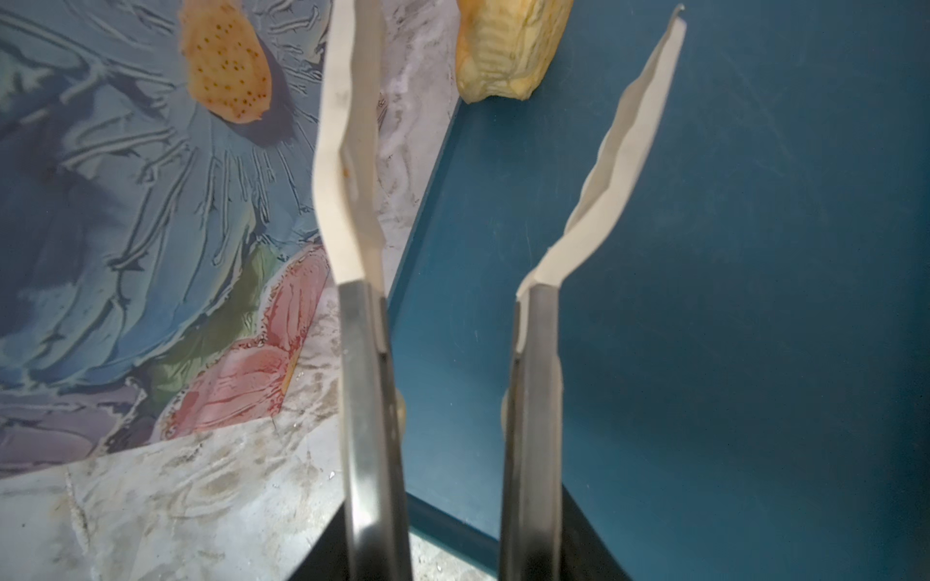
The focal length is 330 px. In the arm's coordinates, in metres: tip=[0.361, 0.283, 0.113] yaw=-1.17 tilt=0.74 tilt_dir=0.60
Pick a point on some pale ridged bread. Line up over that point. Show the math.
Pale ridged bread: at (508, 31)
Where the gripper would land: (483, 428)
Error right in the picture ≈ 0.024 m
Error up in the picture ≈ 0.174 m
Picture right, in the arm's axes = (cos(yaw), sin(yaw)) = (cos(-1.17), sin(-1.17)) = (0.390, -0.921)
Picture up, in the arm's axes = (-sin(yaw), cos(yaw)) = (0.921, 0.390)
Move = error right · picture right + error up · picture up = 0.024 · (0.390, -0.921) + 0.174 · (0.921, 0.390) = (0.170, 0.046) m
New position = tip + move = (0.361, 0.283) + (0.170, 0.046) = (0.531, 0.329) m
Distance to move = √(0.170² + 0.046²) = 0.176 m
Lined up before the move (within 0.02 m)? 0.176 ≥ 0.02, so no
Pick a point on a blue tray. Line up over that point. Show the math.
Blue tray: at (744, 340)
Where the gripper would land: (483, 428)
Error right in the picture ≈ 0.136 m
Error up in the picture ≈ 0.041 m
Picture right, in the arm's axes = (cos(yaw), sin(yaw)) = (cos(-1.17), sin(-1.17)) = (0.390, -0.921)
Picture up, in the arm's axes = (-sin(yaw), cos(yaw)) = (0.921, 0.390)
Move = error right · picture right + error up · picture up = 0.136 · (0.390, -0.921) + 0.041 · (0.921, 0.390) = (0.091, -0.109) m
New position = tip + move = (0.361, 0.283) + (0.091, -0.109) = (0.452, 0.174) m
Distance to move = √(0.091² + (-0.109)²) = 0.142 m
Lined up before the move (within 0.02 m)? 0.142 ≥ 0.02, so no
